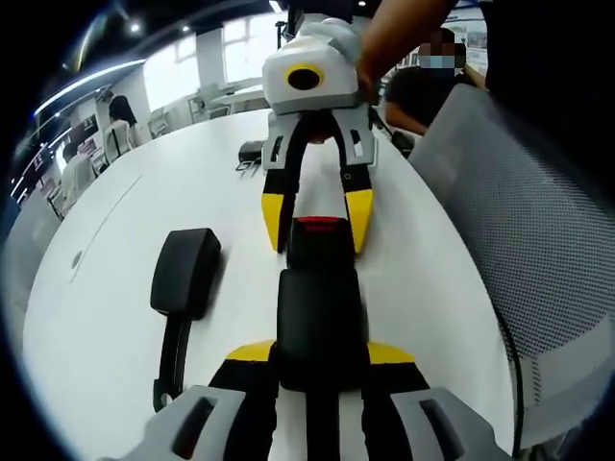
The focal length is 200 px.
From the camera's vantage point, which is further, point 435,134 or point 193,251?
point 435,134

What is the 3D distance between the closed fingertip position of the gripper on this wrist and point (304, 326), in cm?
2.2

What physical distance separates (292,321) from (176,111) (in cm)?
457.6

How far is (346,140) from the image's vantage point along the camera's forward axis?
5.91 inches

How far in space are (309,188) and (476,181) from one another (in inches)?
8.05

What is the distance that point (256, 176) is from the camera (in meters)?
0.261

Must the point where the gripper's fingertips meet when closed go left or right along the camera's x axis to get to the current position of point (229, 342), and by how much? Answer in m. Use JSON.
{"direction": "left", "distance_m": 0.066}

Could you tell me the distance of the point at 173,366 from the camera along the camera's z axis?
0.101 m

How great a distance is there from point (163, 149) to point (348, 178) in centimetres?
60.2

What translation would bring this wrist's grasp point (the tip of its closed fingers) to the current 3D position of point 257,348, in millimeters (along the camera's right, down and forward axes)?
(-35, -5, -22)

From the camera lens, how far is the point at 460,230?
0.658 feet

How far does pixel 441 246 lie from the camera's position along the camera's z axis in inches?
6.98

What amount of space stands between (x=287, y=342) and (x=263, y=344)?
1.5 cm

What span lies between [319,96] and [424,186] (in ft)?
0.633

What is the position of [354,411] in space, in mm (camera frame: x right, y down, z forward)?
(23, 103, 93)

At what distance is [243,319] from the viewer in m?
0.135

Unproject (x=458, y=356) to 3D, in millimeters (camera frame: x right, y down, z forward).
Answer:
(106, 84, 108)

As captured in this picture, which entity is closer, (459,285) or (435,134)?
(459,285)

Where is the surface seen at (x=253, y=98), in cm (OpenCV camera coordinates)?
(-59.6, -137.1, 146.3)

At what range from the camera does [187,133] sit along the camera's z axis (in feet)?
1.626

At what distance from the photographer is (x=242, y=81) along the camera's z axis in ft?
9.129

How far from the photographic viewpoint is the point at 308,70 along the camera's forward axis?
10.3 cm

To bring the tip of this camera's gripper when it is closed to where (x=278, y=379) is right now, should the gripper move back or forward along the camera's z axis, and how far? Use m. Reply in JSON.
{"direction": "back", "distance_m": 0.028}

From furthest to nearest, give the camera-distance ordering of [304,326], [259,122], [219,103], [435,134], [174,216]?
[219,103] → [259,122] → [435,134] → [174,216] → [304,326]

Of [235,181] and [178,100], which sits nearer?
[235,181]

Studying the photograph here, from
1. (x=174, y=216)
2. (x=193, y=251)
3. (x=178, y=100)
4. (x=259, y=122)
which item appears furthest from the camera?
(x=178, y=100)

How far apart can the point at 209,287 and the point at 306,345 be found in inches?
3.83
